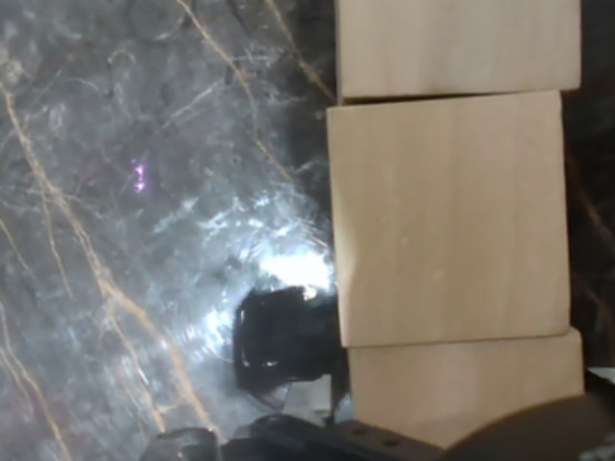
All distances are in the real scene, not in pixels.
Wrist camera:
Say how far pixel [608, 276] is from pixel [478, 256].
0.082 metres

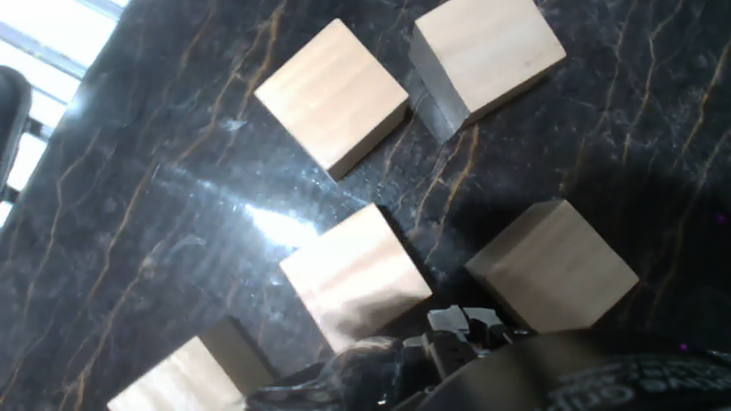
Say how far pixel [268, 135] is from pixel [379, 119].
0.091 metres

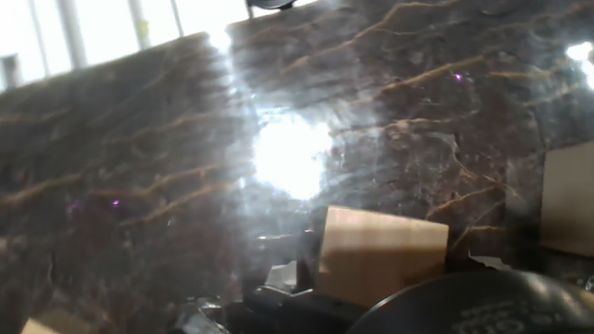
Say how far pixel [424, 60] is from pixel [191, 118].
0.150 metres

